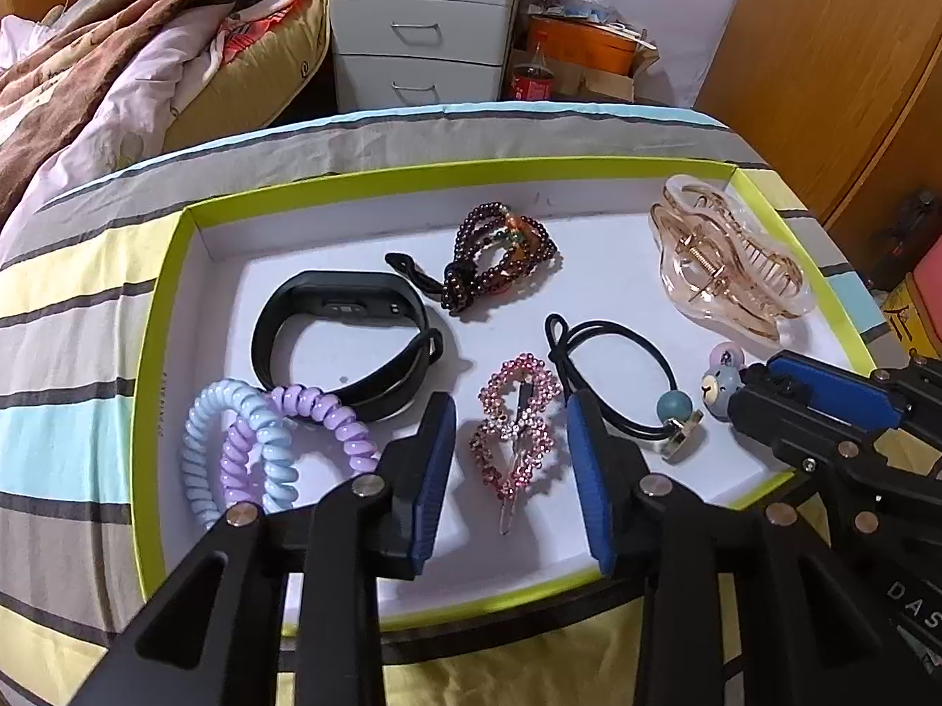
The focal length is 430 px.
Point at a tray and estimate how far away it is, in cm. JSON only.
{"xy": [235, 246], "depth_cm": 15.4}
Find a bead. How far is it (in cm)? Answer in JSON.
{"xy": [675, 403], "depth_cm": 13.6}
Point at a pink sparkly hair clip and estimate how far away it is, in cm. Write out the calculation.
Pixel: (524, 428)
Edges: (472, 435), (550, 450)
Size in pixels = √((550 − 472)² + (450 − 435)²) = 79 px
Real size ≈ 2.6 cm
Depth = focal length × real size / size in pixels = 430 × 2.6 / 79 = 14.2 cm
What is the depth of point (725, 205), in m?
0.181
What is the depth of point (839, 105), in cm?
51.6
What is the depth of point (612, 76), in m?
0.984
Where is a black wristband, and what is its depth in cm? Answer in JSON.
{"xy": [359, 296], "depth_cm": 14.0}
